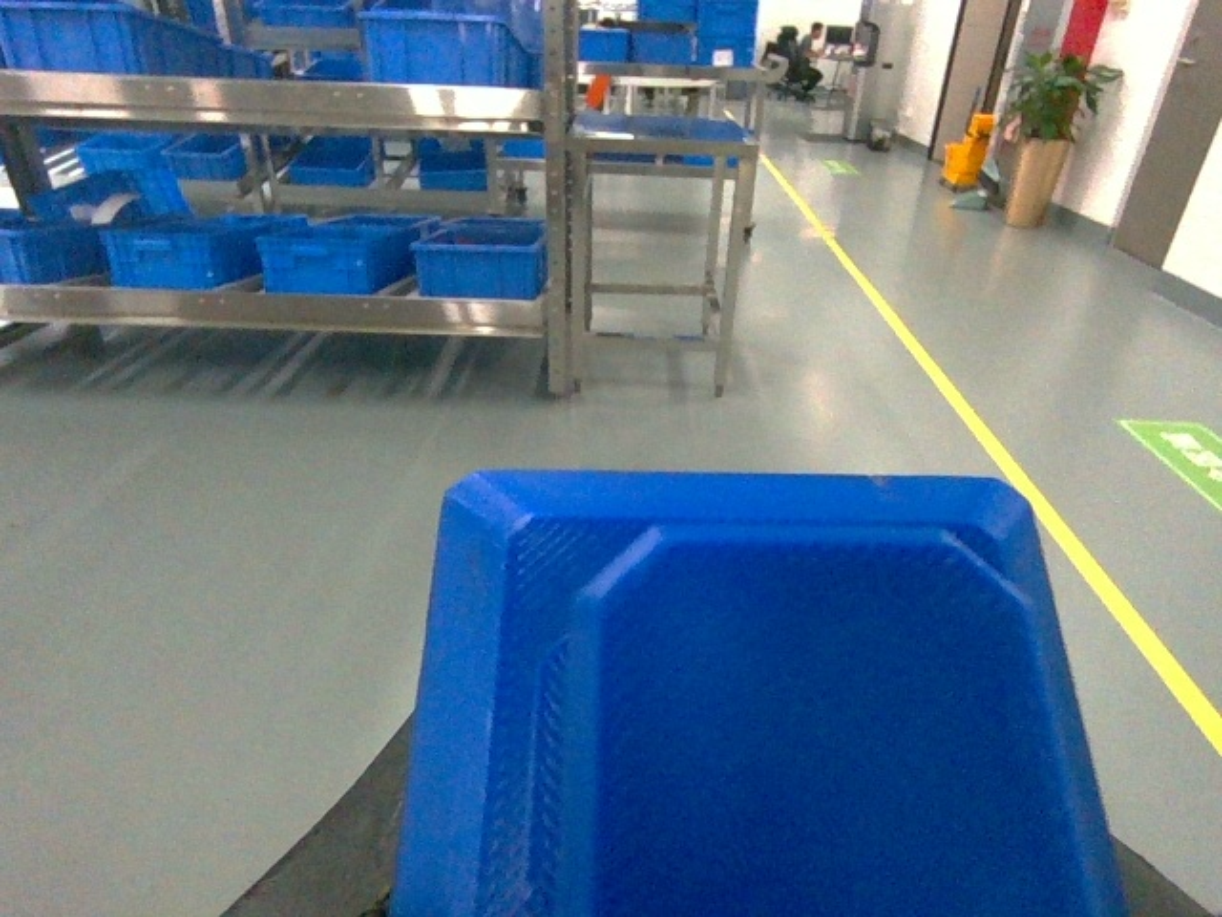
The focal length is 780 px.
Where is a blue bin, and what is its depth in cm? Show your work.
Position in the image: (41, 253)
Endpoints: (53, 224), (53, 281)
Size in the image = 281 - 224 = 57 px
Physical size ≈ 16.1 cm
Depth = focal length · physical size / size in the image = 780 · 16.1 / 57 = 220.3 cm
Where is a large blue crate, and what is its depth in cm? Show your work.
Position in the image: (493, 272)
Endpoints: (416, 256), (544, 259)
Size in the image = √((544 - 416)² + (259 - 256)²) = 128 px
Physical size ≈ 35.6 cm
Depth = focal length · physical size / size in the image = 780 · 35.6 / 128 = 216.9 cm
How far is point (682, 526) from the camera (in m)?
0.063
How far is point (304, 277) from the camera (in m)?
2.204
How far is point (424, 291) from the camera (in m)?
2.199
